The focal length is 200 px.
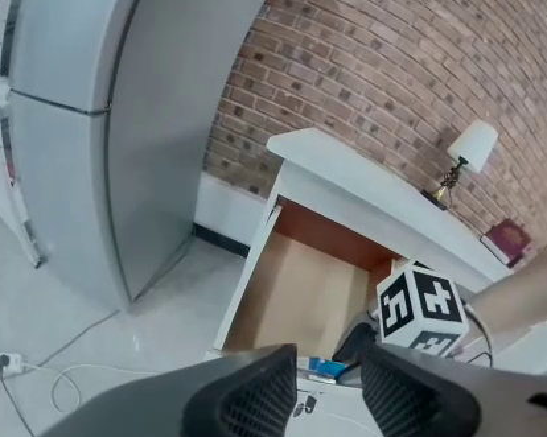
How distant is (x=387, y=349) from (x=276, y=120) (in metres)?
0.874

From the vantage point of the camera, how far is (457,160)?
566 millimetres

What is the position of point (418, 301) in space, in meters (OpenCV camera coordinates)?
(0.120, 0.070, 0.128)

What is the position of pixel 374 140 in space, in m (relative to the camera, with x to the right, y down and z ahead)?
(0.400, -0.337, 0.730)

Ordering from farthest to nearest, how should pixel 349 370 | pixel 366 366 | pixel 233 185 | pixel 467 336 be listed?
pixel 233 185 → pixel 349 370 → pixel 467 336 → pixel 366 366

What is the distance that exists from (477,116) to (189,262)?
150.0 centimetres

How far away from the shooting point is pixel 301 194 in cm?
34.7

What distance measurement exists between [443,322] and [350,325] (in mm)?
164

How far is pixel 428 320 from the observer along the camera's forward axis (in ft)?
0.373

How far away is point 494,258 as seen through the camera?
0.437 meters

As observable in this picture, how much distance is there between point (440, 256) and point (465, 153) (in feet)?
1.675

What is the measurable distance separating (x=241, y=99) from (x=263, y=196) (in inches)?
17.21

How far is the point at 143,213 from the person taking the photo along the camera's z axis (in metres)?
0.629

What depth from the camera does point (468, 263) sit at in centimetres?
26.1

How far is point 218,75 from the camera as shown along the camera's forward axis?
2.144 feet

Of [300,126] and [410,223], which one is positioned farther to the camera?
[300,126]

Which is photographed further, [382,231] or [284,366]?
[382,231]

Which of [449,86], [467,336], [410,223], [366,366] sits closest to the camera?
[366,366]

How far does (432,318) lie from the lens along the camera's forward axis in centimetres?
11.4

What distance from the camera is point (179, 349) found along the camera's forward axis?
65.7cm

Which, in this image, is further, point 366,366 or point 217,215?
point 217,215

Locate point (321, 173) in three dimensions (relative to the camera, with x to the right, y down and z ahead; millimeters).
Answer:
(64, -63, 264)

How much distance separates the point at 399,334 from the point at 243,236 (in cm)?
96.6
